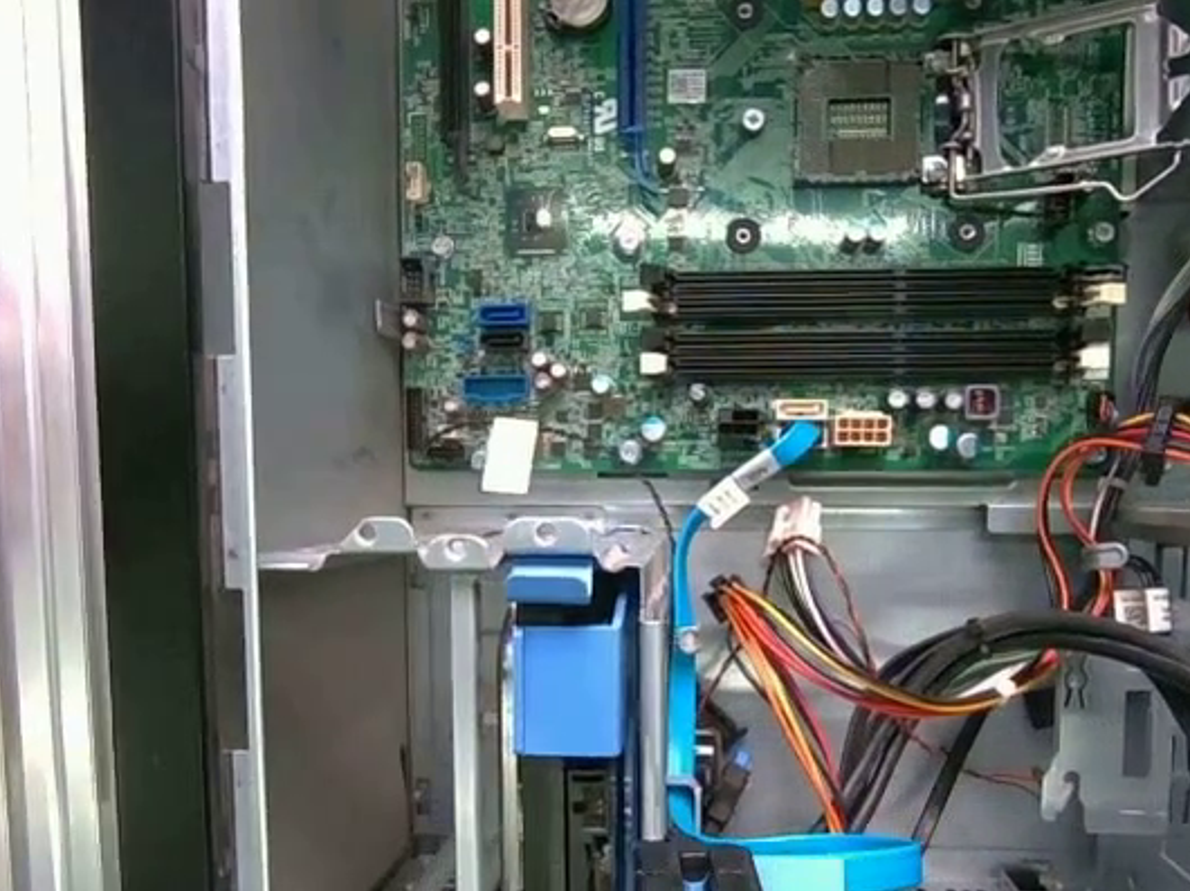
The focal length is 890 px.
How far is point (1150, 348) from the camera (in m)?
0.29
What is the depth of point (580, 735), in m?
0.18
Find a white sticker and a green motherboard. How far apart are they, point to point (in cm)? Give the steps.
White sticker: at (510, 445), depth ≈ 26.1 cm
Green motherboard: at (681, 234), depth ≈ 30.6 cm
Offset across the image ≈ 9.4 cm
Depth offset = 30.6 − 26.1 = 4.5 cm
Total distance = √(offset across the image² + depth offset²) = √(9.4² + 4.5²) = 10.4 cm
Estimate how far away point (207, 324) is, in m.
0.17
